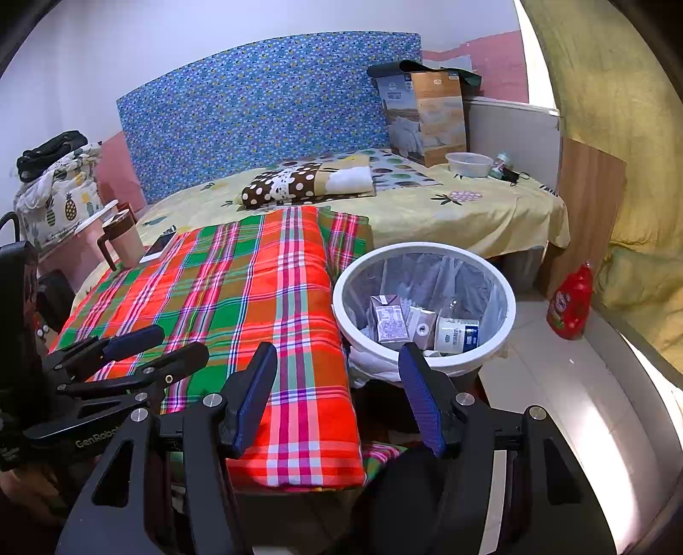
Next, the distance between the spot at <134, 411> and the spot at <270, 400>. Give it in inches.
7.0 inches
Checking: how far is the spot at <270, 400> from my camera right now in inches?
8.9 inches
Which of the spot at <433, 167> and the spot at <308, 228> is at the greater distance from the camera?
the spot at <433, 167>
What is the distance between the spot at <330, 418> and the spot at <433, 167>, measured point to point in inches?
48.9 inches
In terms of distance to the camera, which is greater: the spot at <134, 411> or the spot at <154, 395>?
the spot at <154, 395>
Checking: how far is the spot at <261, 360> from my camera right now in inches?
4.0 inches
